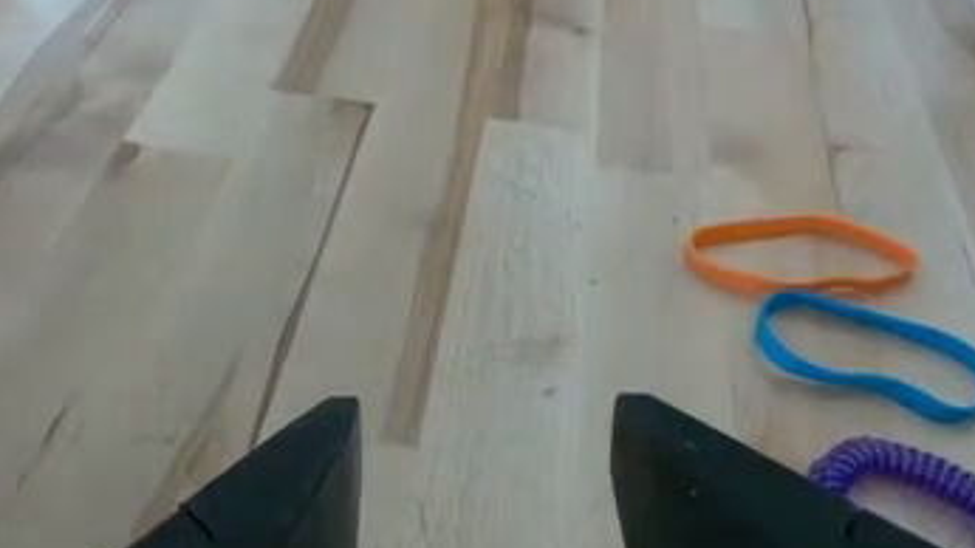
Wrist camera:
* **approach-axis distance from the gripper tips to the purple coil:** 12 cm
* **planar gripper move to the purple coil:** Right by 11 cm and down by 8 cm
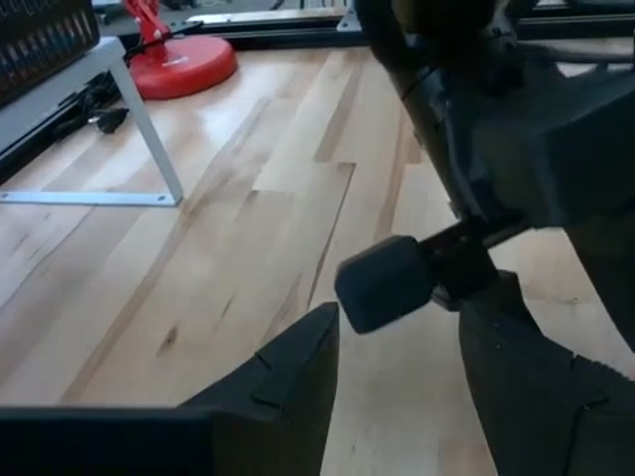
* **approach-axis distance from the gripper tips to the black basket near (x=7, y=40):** 14 cm
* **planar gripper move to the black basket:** Left by 19 cm and up by 8 cm
